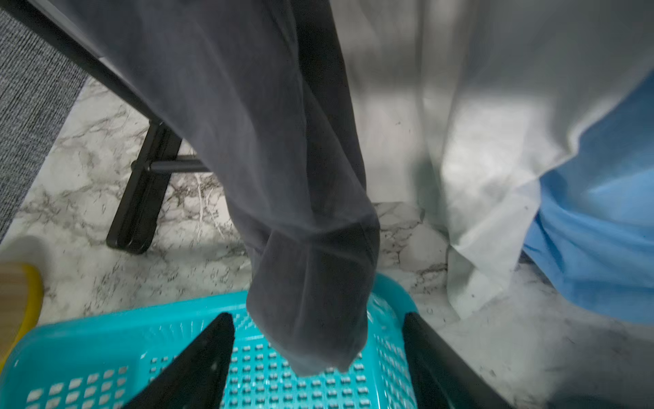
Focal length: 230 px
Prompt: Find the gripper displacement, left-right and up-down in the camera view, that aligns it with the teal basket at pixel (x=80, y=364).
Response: Left 0.232 metres and down 0.145 metres

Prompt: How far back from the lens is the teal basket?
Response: 0.221 metres

